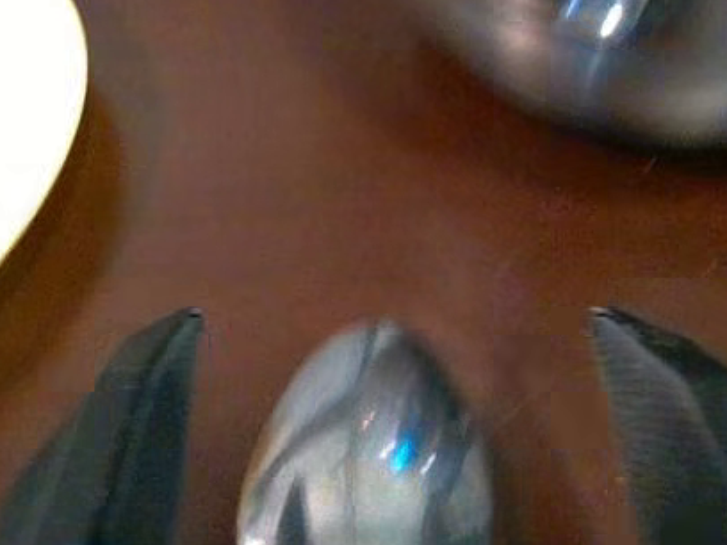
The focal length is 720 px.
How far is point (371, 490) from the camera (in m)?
0.098
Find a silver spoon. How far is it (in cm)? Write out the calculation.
Location: (364, 520)
Opposite edges: (241, 499), (490, 499)
Size in the image = 490 - 241 = 249 px
Physical size: about 3.5 cm
Depth = focal length * physical size / size in the image = 720 * 3.5 / 249 = 10.1 cm
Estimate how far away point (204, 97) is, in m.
0.184
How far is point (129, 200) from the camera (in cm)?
16.2
